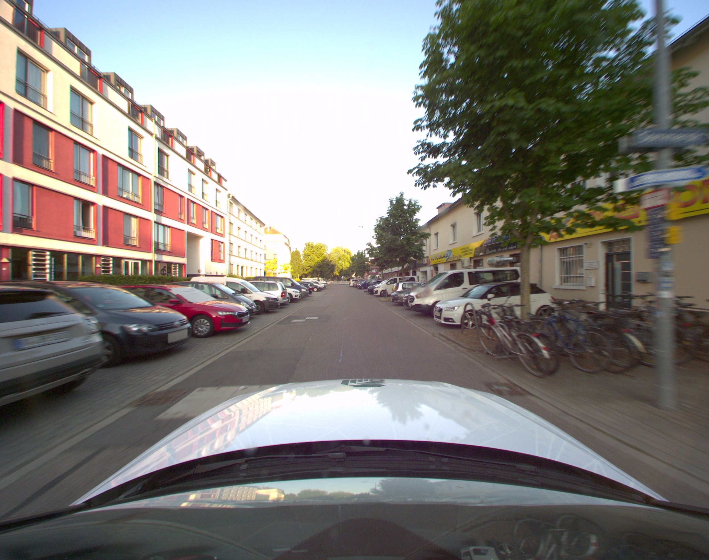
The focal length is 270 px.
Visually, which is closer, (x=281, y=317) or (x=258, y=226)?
(x=281, y=317)

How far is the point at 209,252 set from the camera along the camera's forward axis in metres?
32.8

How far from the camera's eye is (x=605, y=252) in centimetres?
995

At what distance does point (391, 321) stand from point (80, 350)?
341 inches

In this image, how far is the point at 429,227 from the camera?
2974 cm

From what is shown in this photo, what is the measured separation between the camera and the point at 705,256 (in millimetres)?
7025

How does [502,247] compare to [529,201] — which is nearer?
[529,201]

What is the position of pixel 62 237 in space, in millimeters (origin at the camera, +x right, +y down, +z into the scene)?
(-17716, -2398, 15815)

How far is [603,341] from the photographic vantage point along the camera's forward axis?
13.9 ft

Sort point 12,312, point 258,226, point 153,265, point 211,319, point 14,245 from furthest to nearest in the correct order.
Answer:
point 258,226, point 153,265, point 14,245, point 211,319, point 12,312

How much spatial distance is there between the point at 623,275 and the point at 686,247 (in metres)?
2.10

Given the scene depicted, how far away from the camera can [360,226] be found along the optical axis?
34.4 metres

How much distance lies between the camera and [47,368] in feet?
9.85

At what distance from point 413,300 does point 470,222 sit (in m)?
12.0

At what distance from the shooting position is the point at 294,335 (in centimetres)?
797

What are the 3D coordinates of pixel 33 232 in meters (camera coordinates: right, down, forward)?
(-17.66, -2.45, 14.37)

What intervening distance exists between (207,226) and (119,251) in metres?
13.4

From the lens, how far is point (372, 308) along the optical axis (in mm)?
15872

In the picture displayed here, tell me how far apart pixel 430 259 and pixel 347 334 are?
22939 millimetres

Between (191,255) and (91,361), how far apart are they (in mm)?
32491

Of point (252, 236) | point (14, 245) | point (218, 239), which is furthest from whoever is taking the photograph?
point (252, 236)

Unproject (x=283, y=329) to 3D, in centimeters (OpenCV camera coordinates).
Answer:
(-264, 174, 925)

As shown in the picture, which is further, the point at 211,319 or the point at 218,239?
the point at 218,239
